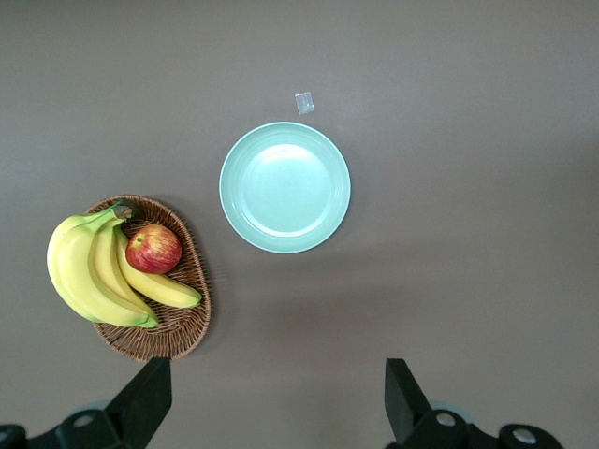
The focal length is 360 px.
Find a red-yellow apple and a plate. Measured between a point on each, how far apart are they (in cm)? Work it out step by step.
Red-yellow apple: at (153, 252), depth ≈ 51.7 cm
Plate: at (285, 187), depth ≈ 56.1 cm
Difference across the image ≈ 21.2 cm
Depth difference = 56.1 - 51.7 = 4.4 cm
Total distance = √(difference across the image² + depth difference²) = √(21.2² + 4.4²) = 21.7 cm
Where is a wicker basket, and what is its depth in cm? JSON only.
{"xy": [180, 331], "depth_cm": 59.7}
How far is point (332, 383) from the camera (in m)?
0.61
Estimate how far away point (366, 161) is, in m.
0.55
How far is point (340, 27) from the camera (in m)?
0.53
